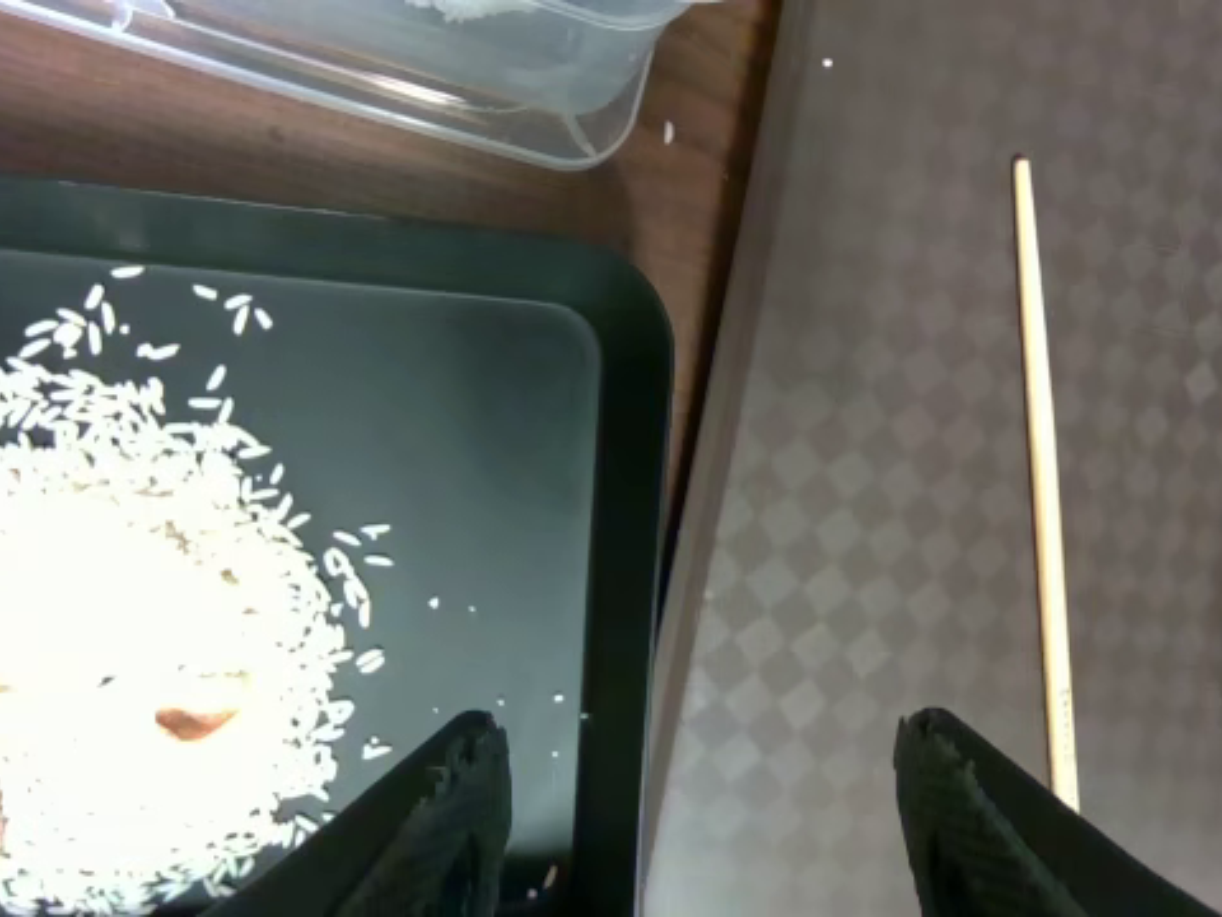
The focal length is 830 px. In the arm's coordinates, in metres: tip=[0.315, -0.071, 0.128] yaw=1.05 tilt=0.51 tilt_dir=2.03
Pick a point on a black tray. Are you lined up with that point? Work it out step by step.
Black tray: at (454, 383)
Spot straight below the gripper: (544, 563)
Offset right in the image ≈ -0.024 m
Offset up in the image ≈ 0.047 m
Image right, in the arm's axes = (cos(yaw), sin(yaw)) = (cos(1.05), sin(1.05)) = (0.498, 0.867)
Image up, in the arm's axes = (-sin(yaw), cos(yaw)) = (-0.867, 0.498)
Move = offset right × image right + offset up × image up = -0.024 × (0.498, 0.867) + 0.047 × (-0.867, 0.498) = (-0.053, 0.003) m
New position = tip + move = (0.315, -0.071) + (-0.053, 0.003) = (0.262, -0.068) m
Distance to move = √((-0.053)² + 0.003²) = 0.053 m
Lined up (within 0.02 m)? 0.053 ≥ 0.02, so no
